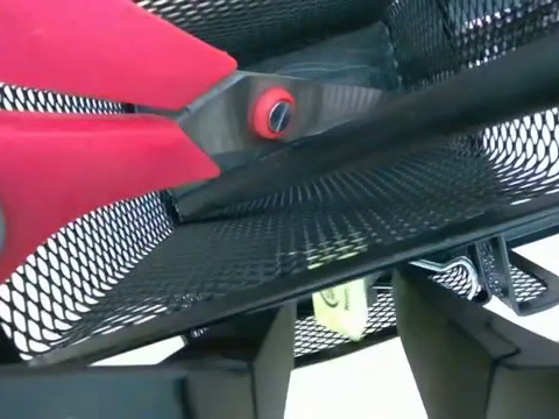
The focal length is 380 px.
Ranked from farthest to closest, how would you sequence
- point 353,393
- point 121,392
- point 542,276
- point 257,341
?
1. point 353,393
2. point 542,276
3. point 257,341
4. point 121,392

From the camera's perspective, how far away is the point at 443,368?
0.073 m

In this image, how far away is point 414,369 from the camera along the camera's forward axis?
0.290 ft

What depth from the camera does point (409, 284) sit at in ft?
0.293

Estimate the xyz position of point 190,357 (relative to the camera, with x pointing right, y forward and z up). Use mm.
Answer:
(-14, 58, -23)

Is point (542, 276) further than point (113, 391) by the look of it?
Yes

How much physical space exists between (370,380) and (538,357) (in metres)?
0.129

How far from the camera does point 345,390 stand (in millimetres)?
171

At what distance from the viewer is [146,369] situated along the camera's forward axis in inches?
1.45

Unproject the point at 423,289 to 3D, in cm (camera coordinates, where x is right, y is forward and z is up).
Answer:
(3.3, 8.5, -1.8)

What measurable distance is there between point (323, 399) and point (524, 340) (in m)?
0.132

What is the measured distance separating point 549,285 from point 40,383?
134 mm

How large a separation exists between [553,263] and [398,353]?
81 millimetres

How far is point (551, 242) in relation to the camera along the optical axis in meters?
0.158

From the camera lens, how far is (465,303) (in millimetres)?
77

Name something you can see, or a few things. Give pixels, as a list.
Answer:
- scissors [82, 128]

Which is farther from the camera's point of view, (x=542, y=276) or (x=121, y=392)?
(x=542, y=276)

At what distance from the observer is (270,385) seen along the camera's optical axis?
71 mm
